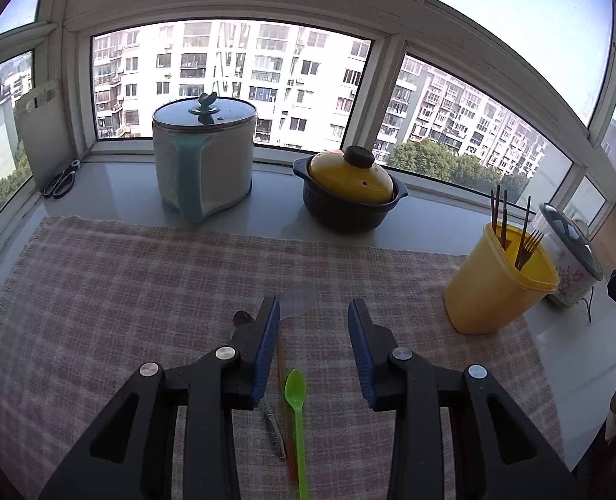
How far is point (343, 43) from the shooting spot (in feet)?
1.22

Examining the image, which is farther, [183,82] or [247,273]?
[183,82]

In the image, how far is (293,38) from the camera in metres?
0.36

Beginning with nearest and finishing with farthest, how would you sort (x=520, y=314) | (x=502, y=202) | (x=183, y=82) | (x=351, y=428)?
1. (x=351, y=428)
2. (x=520, y=314)
3. (x=183, y=82)
4. (x=502, y=202)

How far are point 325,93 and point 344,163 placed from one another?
0.20 metres

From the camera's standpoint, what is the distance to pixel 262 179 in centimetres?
49.0

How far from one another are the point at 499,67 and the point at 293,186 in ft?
1.74

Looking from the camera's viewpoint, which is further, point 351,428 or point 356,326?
point 351,428

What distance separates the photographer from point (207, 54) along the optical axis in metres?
0.37

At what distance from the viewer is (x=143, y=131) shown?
1.547ft

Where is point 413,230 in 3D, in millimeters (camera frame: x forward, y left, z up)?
(477, -207, 38)

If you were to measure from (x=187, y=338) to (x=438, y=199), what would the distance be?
63.2 centimetres

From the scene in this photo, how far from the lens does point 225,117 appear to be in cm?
31.7

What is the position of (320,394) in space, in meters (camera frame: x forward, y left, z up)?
(0.238, -0.012, -0.151)

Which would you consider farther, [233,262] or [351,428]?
[233,262]

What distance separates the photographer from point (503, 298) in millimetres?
244

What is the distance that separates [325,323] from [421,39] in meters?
0.50

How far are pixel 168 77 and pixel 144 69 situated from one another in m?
0.07

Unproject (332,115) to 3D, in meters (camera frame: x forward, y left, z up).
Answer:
(0.494, -0.052, 0.286)

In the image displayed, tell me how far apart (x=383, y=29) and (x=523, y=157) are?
606 mm

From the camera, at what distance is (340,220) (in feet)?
1.29

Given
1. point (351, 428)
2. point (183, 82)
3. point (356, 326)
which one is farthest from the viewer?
point (183, 82)

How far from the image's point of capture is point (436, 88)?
43.6cm
